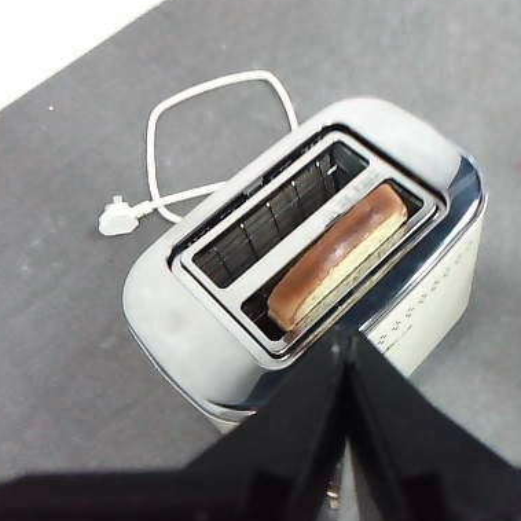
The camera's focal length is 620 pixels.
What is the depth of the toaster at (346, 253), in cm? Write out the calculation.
True size ≈ 24.9 cm
Endpoints: (178, 390), (469, 155)
Size in pixels = √((469 − 178)² + (390 − 155)²) = 374 px
Depth = focal length × true size / size in pixels = 620 × 24.9 / 374 = 41.3 cm
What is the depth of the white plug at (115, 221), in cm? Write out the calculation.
True size ≈ 4.0 cm
Endpoints: (104, 234), (129, 207)
Size in pixels = √((129 − 104)² + (234 − 207)²) = 37 px
Depth = focal length × true size / size in pixels = 620 × 4.0 / 37 = 67.0 cm
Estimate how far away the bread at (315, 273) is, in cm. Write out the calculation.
True size ≈ 10.7 cm
Endpoints: (271, 317), (397, 195)
Size in pixels = √((397 − 271)² + (317 − 195)²) = 175 px
Depth = focal length × true size / size in pixels = 620 × 10.7 / 175 = 37.9 cm
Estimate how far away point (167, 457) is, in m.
0.528
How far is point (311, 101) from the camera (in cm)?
73.4
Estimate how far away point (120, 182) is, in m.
0.694
